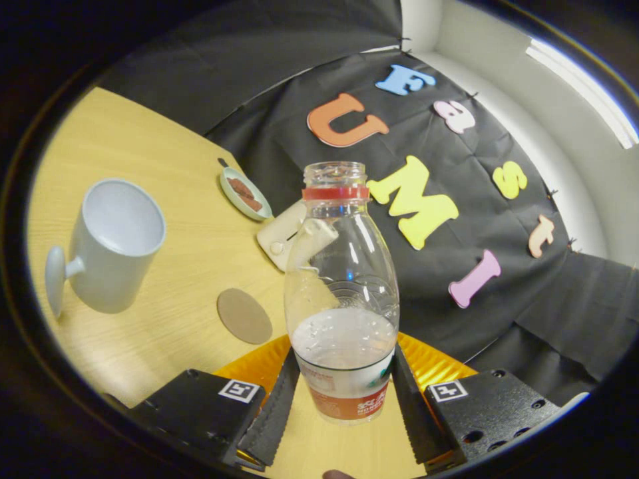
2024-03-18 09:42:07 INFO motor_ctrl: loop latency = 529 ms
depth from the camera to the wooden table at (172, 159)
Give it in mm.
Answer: 423 millimeters
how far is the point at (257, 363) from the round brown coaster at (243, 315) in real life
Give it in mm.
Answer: 221 millimeters
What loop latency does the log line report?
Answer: The log line reports a loop latency of 529 ms.
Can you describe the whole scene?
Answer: Seen through a round fisheye view, a black gripper holds a clear bottle with a red ring around its neck over a light wooden table. On the table are a pale mug, a round brown disc, a small dish with something reddish-brown in it and a white appliance. Behind the table, colourful letters are fixed to a black cloth.
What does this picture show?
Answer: A gripper holds a clear plastic bottle above a wooden table, with a mug nearby and colourful letters on a black cloth behind.
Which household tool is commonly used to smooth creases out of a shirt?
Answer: A clothes iron
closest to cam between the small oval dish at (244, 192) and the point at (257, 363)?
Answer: the point at (257, 363)
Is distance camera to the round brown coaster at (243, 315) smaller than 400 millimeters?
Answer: yes
